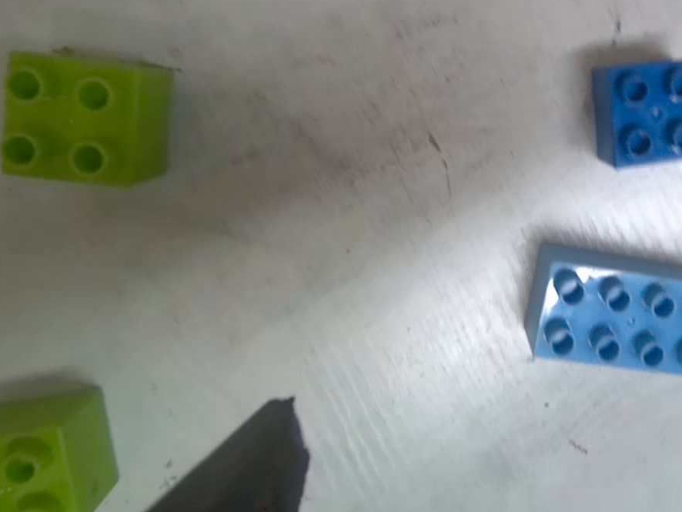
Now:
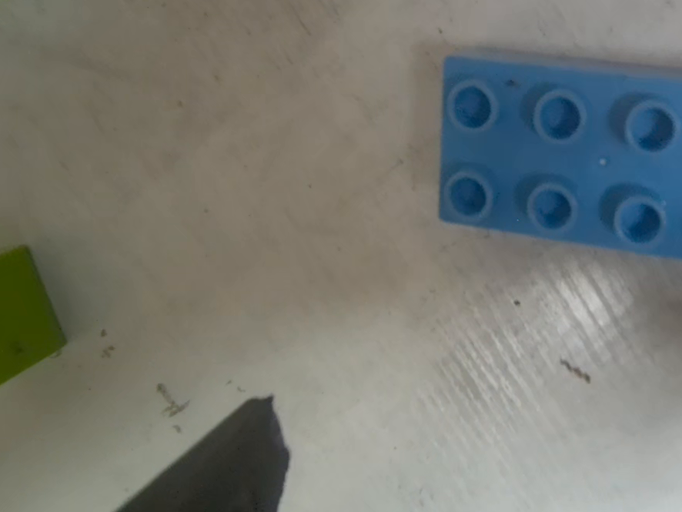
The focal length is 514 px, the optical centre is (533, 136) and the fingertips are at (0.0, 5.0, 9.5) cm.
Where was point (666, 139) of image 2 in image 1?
[670, 311]
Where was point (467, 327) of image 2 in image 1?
[509, 426]
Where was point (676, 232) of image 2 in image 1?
[669, 360]
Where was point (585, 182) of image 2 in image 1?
[625, 333]
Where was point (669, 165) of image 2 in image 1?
[667, 323]
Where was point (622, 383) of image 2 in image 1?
[607, 452]
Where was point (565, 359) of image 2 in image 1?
[573, 440]
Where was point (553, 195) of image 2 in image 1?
[609, 340]
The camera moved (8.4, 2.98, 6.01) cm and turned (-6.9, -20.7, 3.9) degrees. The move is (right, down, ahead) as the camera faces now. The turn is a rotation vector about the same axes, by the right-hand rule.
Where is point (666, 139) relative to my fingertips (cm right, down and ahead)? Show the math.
Match in image 1: (670, 311)
Lens distortion: small
Corrected for the turn = (670, 311) rotated by (6.9, 20.7, -3.9) degrees = (904, 252)
Disparity in x = 904 − 666 = 238 px
Pixels from centre = 904 − 533 = 371 px
Depth = (focal length × move right − pixels from centre × move ahead) ÷ disparity = (514 × 8.4 − 371 × 6.01) ÷ 238 = (4317.6 − 2229.71) ÷ 238 = 2087.89 ÷ 238 = 8.8 cm
Right of the camera = (x − centre x) × depth ÷ focal length = (666 − 533) × 8.8 ÷ 514 = 2.3 cm
Down from the camera = (y − centre y) × depth ÷ focal length = (139 − 136) × 8.8 ÷ 514 = 0.1 cm
Offset = (right, down, depth) − fingertips = (2.3, 0.1, 8.8) − (0.0, 5.0, 9.5) = (2.3, -4.9, -0.7) cm
If I closed now, would that point be between the fingertips? no
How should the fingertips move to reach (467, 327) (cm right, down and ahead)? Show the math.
Match in image 1: (509, 426)
Lens distortion: small
Corrected for the turn = (509, 426) rotated by (6.9, 20.7, -3.9) degrees = (714, 357)
Disparity in x = 714 − 467 = 247 px
Pixels from centre = 714 − 533 = 181 px
Depth = (focal length × move right − pixels from centre × move ahead) ÷ disparity = (514 × 8.4 − 181 × 6.01) ÷ 247 = (4317.6 − 1087.81) ÷ 247 = 3229.79 ÷ 247 = 13.1 cm
Right of the camera ≈ -1.7 cm
Down from the camera ≈ 4.6 cm
Offset = (right, down, depth) − fingertips = (-1.7, 4.6, 13.1) − (0.0, 5.0, 9.5) = (-1.7, -0.4, 3.6) cm
If I closed now, would that point be between the fingertips? no
